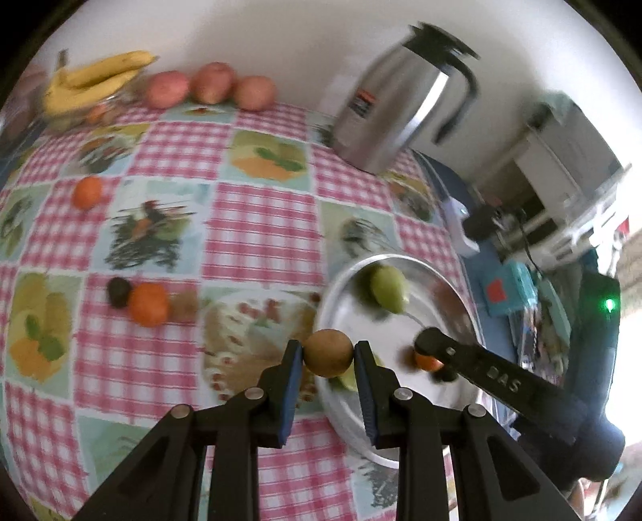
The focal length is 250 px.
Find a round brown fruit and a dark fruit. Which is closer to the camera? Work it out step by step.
Round brown fruit: at (328, 353), depth ≈ 11.2 cm
Dark fruit: at (118, 291), depth ≈ 14.4 cm
Comparison: 11.2 < 14.4
Answer: round brown fruit
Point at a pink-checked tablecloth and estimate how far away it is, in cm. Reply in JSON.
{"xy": [261, 225], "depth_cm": 24.1}
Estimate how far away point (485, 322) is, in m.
0.342
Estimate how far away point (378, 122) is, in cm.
28.4
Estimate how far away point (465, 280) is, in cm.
35.6
